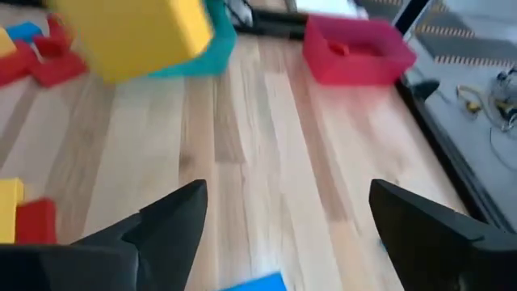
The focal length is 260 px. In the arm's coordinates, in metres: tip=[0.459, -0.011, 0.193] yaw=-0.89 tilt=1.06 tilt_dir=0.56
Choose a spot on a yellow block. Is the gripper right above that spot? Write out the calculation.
Yellow block: at (8, 48)
Where the gripper would land: (231, 287)
Gap right in the picture ≈ -0.310 m
Gap up in the picture ≈ 0.253 m
Picture right, in the arm's axes = (cos(yaw), sin(yaw)) = (cos(-0.89), sin(-0.89)) = (0.629, -0.777)
Picture up, in the arm's axes = (-sin(yaw), cos(yaw)) = (0.777, 0.629)
Move = gap right × picture right + gap up × picture up = -0.310 × (0.629, -0.777) + 0.253 × (0.777, 0.629) = (0.002, 0.400) m
Goal = tip + move = (0.459, -0.011) + (0.002, 0.400) = (0.461, 0.389) m
Distance to move = √(0.002² + 0.400²) = 0.400 m
Lined up (within 0.02 m)? 0.400 ≥ 0.02, so no
